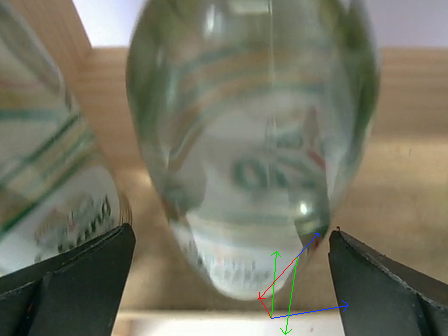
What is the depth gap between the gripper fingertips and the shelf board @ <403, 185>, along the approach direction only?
The shelf board @ <403, 185>: 2.0 in.
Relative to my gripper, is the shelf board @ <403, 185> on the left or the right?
Right, that's it.
